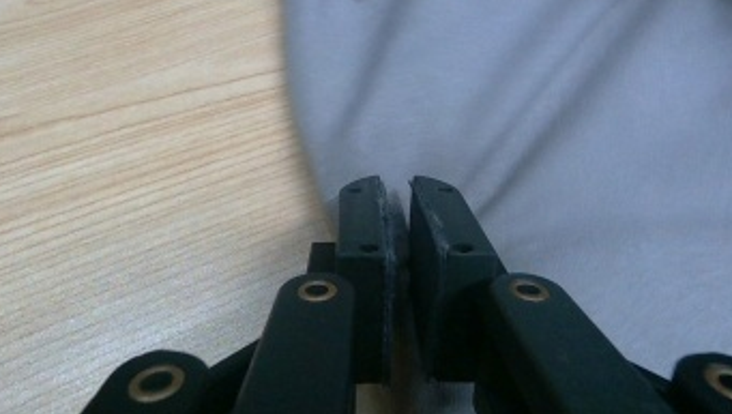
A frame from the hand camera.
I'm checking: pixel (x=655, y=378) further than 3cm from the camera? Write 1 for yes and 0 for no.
1
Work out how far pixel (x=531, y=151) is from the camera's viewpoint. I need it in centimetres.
11.6cm
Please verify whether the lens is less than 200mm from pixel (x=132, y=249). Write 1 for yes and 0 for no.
1
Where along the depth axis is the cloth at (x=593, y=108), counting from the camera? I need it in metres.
0.127m
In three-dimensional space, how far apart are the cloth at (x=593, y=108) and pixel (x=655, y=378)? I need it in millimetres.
84mm
